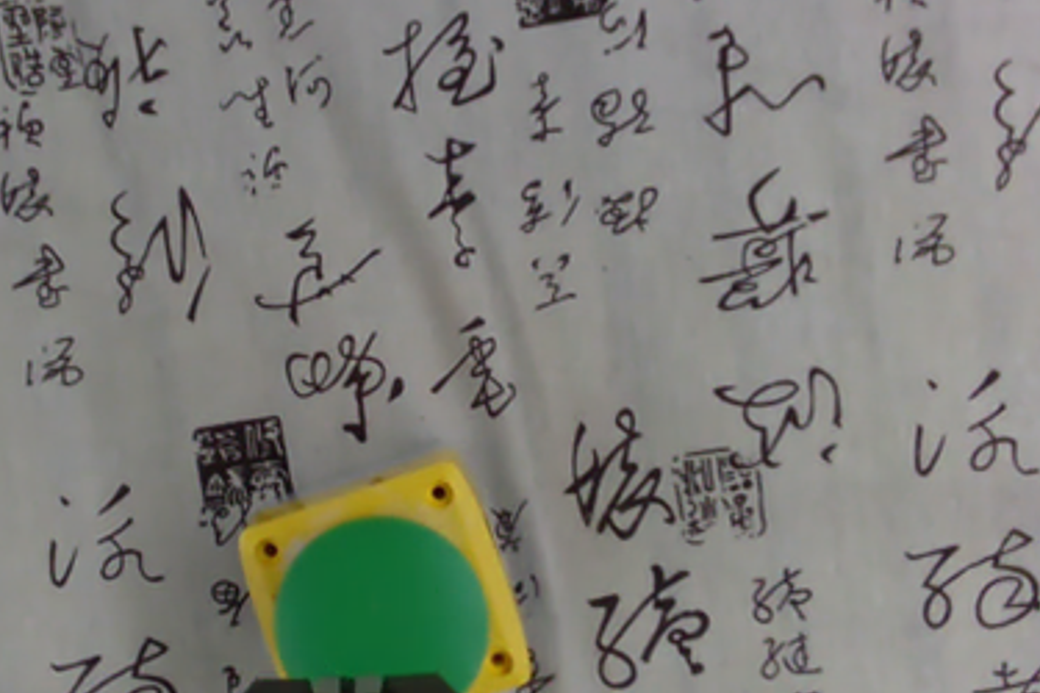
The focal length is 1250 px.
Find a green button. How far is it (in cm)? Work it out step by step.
Position in the image: (381, 613)
Edges: (282, 592), (487, 609)
Span in pixels = √((487 − 282)² + (609 − 592)²) = 206 px
Real span ≈ 5.7 cm
Depth = focal length × real span ÷ span in pixels = 1250 × 5.7 ÷ 206 = 34.6 cm
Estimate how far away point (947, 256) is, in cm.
41.2
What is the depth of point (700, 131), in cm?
41.5
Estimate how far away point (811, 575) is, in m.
0.422
